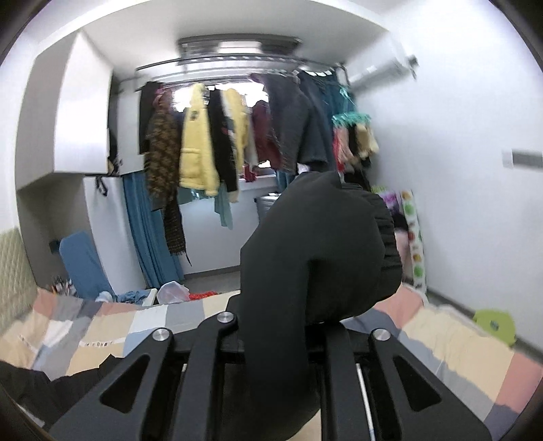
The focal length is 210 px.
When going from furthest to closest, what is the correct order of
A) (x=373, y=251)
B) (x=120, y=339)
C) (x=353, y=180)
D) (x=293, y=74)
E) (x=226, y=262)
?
1. (x=226, y=262)
2. (x=353, y=180)
3. (x=293, y=74)
4. (x=120, y=339)
5. (x=373, y=251)

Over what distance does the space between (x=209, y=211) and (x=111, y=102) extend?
159.3 cm

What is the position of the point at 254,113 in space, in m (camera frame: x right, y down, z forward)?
(-0.111, -0.841, 1.435)

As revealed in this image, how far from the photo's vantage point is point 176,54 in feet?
4.210

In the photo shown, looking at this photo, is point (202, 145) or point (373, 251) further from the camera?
point (202, 145)

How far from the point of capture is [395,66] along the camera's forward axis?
106.2 centimetres

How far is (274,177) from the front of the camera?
2.234m

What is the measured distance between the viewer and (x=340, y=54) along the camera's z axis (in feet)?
4.810

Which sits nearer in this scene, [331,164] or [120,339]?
[120,339]

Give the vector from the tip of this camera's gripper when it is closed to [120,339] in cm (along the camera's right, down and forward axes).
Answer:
(-56.0, 40.0, 42.4)

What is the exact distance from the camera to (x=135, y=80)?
1450 mm

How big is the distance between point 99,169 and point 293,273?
177.1cm

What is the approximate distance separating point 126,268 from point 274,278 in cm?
196.0

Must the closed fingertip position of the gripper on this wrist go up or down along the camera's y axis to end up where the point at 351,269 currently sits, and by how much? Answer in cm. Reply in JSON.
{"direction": "up", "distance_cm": 2.1}

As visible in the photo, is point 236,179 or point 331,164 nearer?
point 236,179

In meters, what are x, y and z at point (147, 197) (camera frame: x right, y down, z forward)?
(-1.193, -0.265, 1.810)

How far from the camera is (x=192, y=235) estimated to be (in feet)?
6.990

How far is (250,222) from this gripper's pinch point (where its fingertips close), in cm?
218.1

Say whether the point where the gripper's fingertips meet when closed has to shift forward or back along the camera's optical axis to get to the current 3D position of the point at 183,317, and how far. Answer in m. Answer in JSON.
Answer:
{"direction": "forward", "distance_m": 0.587}

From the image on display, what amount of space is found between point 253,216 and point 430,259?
1.806 metres

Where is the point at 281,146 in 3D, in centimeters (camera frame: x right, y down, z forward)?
(8.7, -52.7, 134.7)

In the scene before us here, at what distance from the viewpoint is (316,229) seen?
0.066m

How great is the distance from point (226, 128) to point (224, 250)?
1487mm

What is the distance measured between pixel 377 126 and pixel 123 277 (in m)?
2.582

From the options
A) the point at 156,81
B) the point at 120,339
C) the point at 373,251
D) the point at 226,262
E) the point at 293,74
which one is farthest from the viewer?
the point at 226,262

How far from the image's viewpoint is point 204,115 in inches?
40.80

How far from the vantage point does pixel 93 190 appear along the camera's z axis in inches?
43.72
